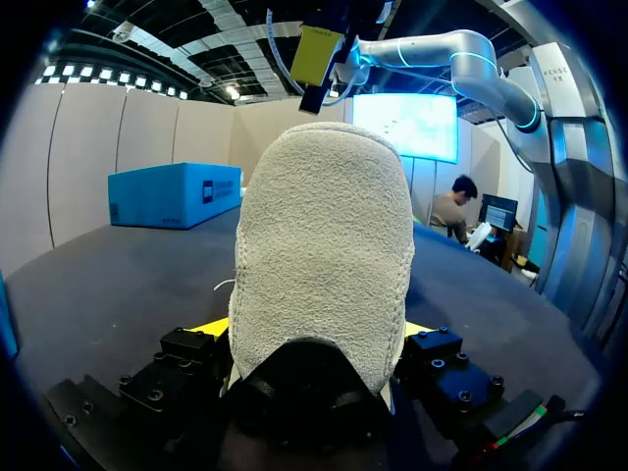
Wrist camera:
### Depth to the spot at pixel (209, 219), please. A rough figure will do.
49 cm.

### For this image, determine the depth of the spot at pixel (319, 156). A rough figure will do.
8 cm.

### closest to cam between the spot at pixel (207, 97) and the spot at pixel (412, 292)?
The spot at pixel (412, 292).

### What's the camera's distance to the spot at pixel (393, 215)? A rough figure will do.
8 cm.

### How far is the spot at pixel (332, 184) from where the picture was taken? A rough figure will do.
8 cm.

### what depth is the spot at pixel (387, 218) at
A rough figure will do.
8 cm.

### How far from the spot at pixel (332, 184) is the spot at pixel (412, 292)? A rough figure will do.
19 cm.

